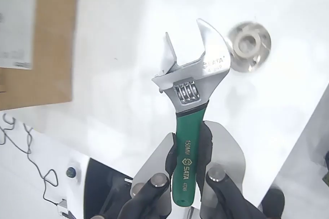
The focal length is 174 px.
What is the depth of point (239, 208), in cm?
7.1
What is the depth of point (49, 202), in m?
1.344
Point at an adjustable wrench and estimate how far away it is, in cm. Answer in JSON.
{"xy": [191, 97], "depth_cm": 10.0}
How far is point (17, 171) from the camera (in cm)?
136.8
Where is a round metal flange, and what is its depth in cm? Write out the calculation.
Location: (248, 47)
Edges: (245, 22), (254, 70)
Apparent size = √((254 - 245)² + (70 - 22)²) = 49 px
True size ≈ 5.8 cm
Distance = focal length × true size / apparent size = 174 × 5.8 / 49 = 20.6 cm
